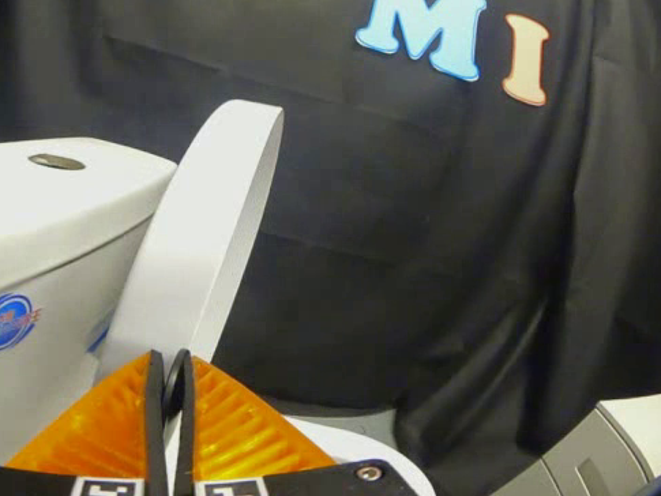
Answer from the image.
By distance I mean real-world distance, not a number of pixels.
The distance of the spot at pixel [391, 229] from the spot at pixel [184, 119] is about 65.1 cm.
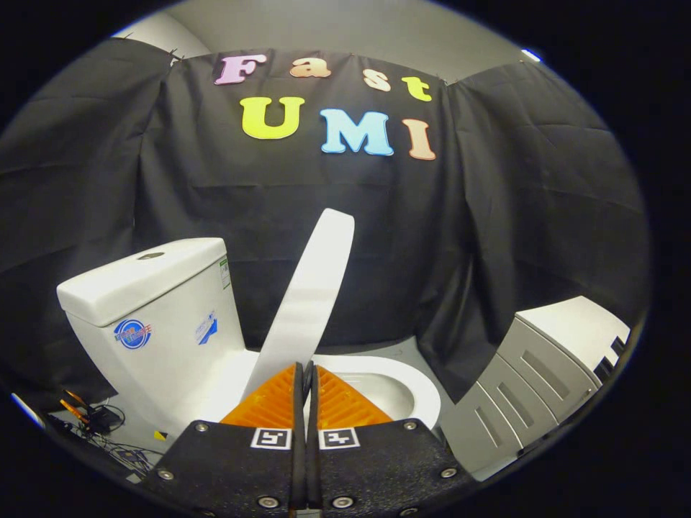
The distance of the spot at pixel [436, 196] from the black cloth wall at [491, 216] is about 34.3 cm.
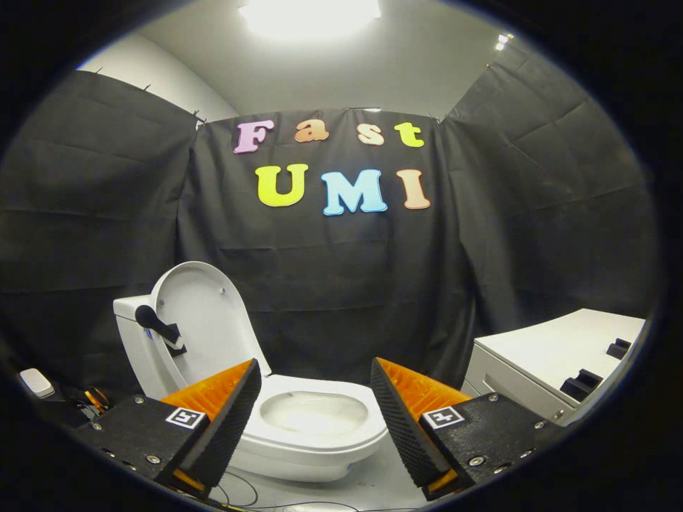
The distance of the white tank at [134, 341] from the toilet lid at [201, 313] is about 21.6 cm.
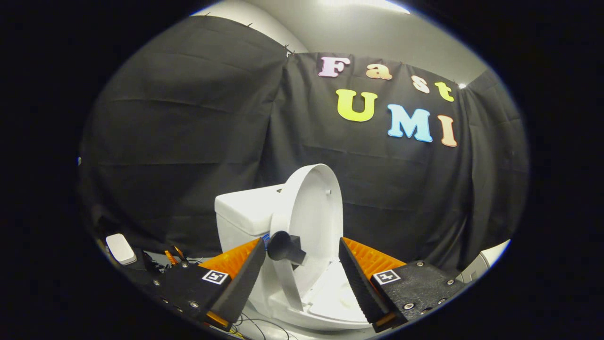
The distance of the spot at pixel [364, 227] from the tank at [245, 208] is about 105.7 cm.
